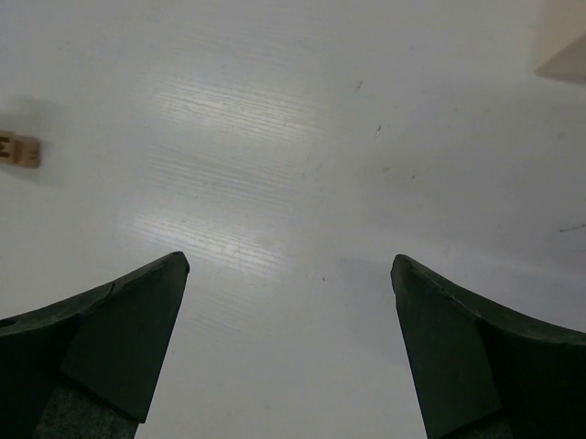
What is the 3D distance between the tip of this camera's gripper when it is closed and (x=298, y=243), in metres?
0.143

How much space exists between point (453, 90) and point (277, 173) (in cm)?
14.2

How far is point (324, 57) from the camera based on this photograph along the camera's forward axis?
0.271 m

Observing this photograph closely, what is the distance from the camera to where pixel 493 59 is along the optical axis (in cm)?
24.4

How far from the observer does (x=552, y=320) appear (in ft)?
0.832

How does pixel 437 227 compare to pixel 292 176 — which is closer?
pixel 437 227

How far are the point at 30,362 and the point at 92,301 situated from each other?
2.7 centimetres

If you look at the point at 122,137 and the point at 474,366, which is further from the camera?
the point at 122,137

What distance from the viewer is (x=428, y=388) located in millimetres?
106

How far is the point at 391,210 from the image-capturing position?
272 mm

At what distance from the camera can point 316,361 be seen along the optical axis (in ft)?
0.983

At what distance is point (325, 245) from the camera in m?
0.287

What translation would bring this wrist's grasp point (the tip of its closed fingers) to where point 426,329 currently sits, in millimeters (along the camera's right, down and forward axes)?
(43, 15, -41)

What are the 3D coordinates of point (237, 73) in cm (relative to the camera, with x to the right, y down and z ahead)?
(-5.0, -11.6, 28.8)

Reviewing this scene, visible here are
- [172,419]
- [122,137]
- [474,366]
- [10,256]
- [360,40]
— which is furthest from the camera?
[10,256]

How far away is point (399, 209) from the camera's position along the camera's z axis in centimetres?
27.0

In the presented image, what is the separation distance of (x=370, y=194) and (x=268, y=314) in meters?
0.131

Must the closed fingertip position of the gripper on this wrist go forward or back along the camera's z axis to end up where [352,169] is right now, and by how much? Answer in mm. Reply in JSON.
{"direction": "forward", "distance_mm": 126}

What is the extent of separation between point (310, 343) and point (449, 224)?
14.6 cm

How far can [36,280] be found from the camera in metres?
0.362

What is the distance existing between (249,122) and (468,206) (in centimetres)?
17.9

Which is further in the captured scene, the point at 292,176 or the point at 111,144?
the point at 111,144

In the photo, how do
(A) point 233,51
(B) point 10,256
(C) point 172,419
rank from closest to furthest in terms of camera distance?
(A) point 233,51, (C) point 172,419, (B) point 10,256

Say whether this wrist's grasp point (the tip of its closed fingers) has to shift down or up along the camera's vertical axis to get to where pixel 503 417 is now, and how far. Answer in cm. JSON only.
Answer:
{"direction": "down", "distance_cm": 2.0}

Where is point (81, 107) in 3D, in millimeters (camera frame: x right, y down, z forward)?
(-201, -101, 326)

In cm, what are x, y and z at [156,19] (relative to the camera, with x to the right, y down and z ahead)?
(-12.1, -16.7, 29.9)

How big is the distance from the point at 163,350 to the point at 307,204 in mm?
178
